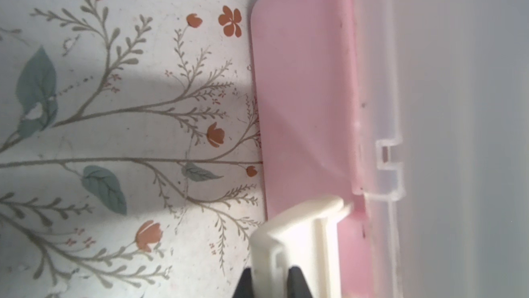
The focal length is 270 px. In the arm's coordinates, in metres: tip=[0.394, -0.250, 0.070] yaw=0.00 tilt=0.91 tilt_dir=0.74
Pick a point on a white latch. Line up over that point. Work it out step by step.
White latch: at (301, 242)
Going straight down, the gripper lands at: (192, 248)
Gap right in the picture ≈ 0.006 m
Gap up in the picture ≈ 0.014 m
Picture right, in the arm's axes = (cos(yaw), sin(yaw)) = (cos(0.00), sin(0.00)) = (1.000, 0.000)
Picture up, in the arm's axes = (-sin(yaw), cos(yaw)) = (0.000, 1.000)
Move = gap right · picture right + gap up · picture up = 0.006 · (1.000, 0.000) + 0.014 · (0.000, 1.000) = (0.006, 0.014) m
Goal = tip + move = (0.394, -0.250) + (0.006, 0.014) = (0.400, -0.236) m
Length of the move = √(0.006² + 0.014²) = 0.015 m
Lined up already (within 0.02 m)? 0.015 < 0.02, so yes
